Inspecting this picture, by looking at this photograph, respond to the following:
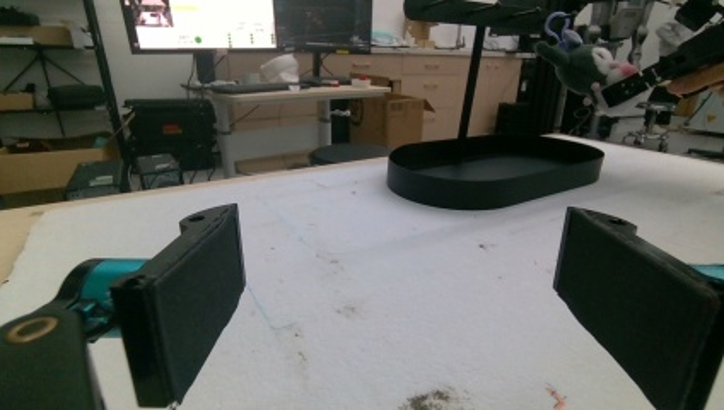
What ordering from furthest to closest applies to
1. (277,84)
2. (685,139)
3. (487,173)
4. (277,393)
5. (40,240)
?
(685,139)
(277,84)
(487,173)
(40,240)
(277,393)

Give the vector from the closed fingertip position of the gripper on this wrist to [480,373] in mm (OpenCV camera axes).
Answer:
(44, 70, 54)

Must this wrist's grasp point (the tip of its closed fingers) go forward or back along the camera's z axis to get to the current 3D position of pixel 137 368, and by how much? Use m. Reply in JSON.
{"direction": "back", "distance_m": 0.053}

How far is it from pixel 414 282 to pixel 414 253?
44 mm

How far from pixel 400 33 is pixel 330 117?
92.6cm

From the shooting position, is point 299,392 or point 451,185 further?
point 451,185

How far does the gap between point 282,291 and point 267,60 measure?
5.962 feet

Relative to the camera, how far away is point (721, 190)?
17.18 inches

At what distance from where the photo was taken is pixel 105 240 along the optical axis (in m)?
0.286

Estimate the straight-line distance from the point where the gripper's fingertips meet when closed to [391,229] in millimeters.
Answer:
213

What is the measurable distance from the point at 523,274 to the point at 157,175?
4.650 ft

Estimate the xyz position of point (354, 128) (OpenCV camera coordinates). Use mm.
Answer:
(-36, -462, 2273)

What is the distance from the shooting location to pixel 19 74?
7.050 ft

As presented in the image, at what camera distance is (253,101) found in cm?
154.8

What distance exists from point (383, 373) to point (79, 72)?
111.42 inches

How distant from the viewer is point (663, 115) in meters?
2.623

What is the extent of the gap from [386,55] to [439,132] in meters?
0.693

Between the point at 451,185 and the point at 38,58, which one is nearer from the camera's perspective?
the point at 451,185

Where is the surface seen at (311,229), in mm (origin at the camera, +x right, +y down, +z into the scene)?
(-42, 22, 318)

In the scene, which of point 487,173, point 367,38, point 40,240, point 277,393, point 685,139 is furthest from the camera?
point 685,139

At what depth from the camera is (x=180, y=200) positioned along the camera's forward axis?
377 millimetres

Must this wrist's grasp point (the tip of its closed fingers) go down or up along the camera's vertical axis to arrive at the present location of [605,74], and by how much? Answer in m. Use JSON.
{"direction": "up", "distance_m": 0.164}

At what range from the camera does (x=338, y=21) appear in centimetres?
179.5

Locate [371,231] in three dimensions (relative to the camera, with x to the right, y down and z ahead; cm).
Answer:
(1.0, 2.3, 32.0)

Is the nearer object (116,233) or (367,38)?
(116,233)

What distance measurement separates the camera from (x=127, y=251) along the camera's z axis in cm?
26.9

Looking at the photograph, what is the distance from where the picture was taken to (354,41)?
1862 mm
